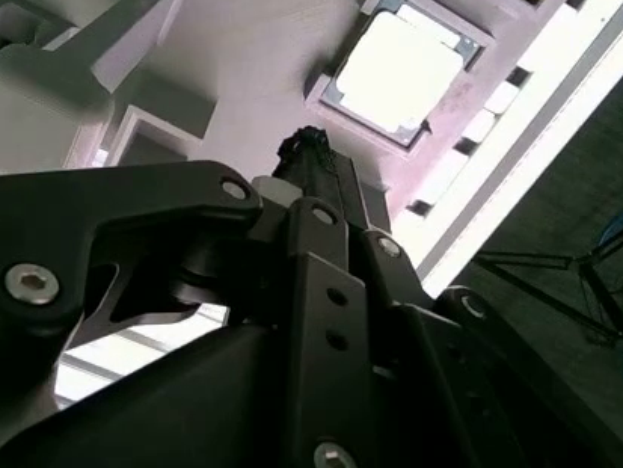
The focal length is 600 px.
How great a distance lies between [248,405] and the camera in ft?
0.26

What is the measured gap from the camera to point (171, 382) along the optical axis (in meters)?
0.07

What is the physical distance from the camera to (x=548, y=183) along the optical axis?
4.126ft

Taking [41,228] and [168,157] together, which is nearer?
[41,228]

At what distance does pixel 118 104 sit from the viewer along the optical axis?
0.908 feet

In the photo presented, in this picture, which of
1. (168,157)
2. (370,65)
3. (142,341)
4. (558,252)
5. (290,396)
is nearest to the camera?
(290,396)

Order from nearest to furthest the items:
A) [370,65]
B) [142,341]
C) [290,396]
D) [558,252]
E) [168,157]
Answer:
[290,396] → [370,65] → [168,157] → [142,341] → [558,252]

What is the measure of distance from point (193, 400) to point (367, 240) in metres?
0.07

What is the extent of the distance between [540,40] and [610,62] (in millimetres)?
35

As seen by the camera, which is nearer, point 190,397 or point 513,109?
point 190,397

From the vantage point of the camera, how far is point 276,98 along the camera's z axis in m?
0.28

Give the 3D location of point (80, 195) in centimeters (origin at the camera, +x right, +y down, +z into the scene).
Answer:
(-3.7, -0.6, 9.2)

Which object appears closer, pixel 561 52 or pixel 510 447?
pixel 510 447

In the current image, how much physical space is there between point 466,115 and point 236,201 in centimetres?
19.6

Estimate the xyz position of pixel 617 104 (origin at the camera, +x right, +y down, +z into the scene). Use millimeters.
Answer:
(583, -247, 1161)

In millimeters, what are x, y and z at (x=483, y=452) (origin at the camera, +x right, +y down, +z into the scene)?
(22, 28, 78)

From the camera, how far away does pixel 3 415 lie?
0.226ft

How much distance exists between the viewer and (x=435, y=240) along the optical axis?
1.074ft

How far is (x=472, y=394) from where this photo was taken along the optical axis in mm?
89

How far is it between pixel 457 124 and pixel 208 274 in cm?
20.1

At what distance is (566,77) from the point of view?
277 millimetres

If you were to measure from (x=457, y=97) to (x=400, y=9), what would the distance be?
5.4 centimetres

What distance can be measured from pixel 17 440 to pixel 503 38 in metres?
0.25
